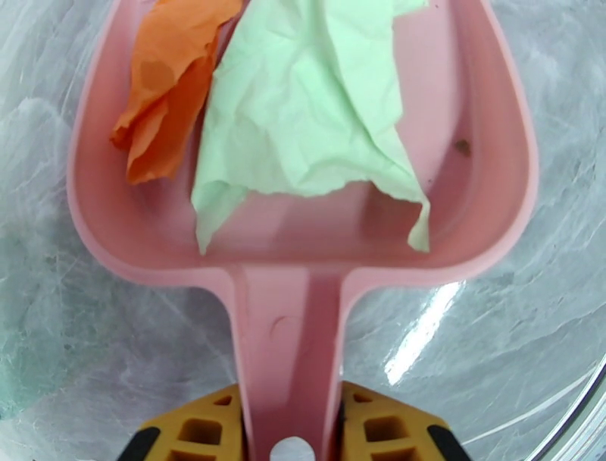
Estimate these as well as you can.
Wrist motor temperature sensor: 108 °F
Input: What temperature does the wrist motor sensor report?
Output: 108 °F
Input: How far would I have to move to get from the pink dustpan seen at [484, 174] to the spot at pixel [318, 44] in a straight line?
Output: 0.067 m
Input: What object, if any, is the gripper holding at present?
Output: The handle of a pink dustpan
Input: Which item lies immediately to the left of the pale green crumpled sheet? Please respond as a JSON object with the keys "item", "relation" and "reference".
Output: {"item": "orange crumpled sheet", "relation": "left of", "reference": "pale green crumpled sheet"}
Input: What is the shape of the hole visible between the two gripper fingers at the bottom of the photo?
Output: Round
